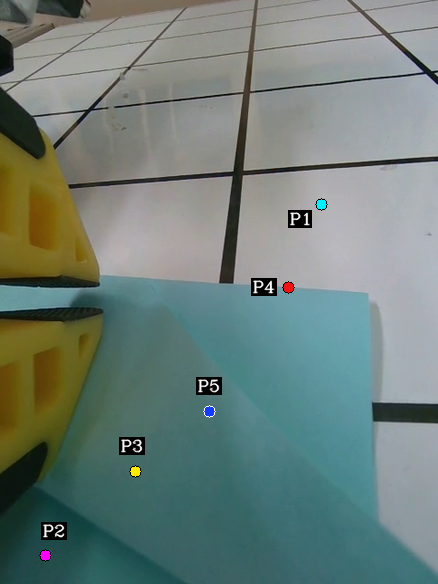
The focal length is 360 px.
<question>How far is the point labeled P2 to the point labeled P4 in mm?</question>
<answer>75 millimetres</answer>
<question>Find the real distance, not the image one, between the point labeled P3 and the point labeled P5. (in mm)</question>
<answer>18 millimetres</answer>
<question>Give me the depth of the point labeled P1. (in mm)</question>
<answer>120 millimetres</answer>
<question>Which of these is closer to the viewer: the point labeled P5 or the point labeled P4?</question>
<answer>the point labeled P5</answer>
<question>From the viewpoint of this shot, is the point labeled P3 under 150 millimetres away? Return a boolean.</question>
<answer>true</answer>
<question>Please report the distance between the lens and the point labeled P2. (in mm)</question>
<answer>60 millimetres</answer>
